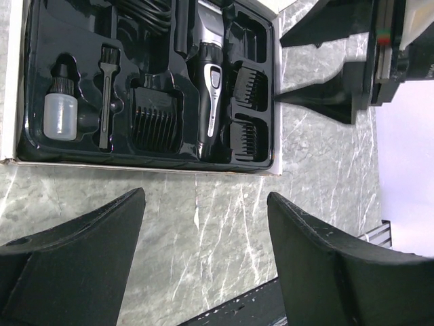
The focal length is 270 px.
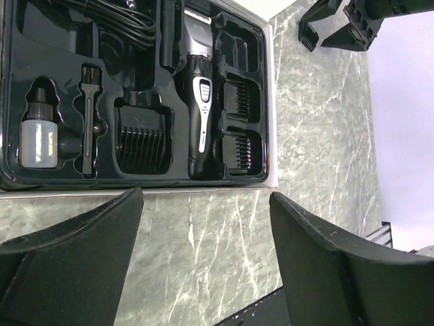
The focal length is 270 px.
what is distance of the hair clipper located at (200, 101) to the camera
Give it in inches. 10.5 in
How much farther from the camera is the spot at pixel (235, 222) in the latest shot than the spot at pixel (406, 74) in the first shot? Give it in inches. 7.2 in
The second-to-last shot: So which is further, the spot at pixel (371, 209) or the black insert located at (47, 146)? The spot at pixel (371, 209)
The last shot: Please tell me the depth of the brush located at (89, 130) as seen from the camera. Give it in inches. 7.7 in
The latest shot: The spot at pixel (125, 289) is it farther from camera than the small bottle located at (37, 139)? Yes
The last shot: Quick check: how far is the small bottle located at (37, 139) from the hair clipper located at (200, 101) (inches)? 5.7 in
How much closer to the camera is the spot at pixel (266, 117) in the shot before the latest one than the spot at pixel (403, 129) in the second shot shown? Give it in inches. 13.8 in
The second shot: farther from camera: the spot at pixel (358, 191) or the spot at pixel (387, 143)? The spot at pixel (387, 143)
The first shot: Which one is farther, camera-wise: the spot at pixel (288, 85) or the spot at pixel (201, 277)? The spot at pixel (288, 85)
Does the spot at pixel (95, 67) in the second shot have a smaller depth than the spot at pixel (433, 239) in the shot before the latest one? Yes
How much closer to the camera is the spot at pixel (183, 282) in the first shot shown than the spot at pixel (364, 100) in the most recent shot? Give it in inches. 14.3 in
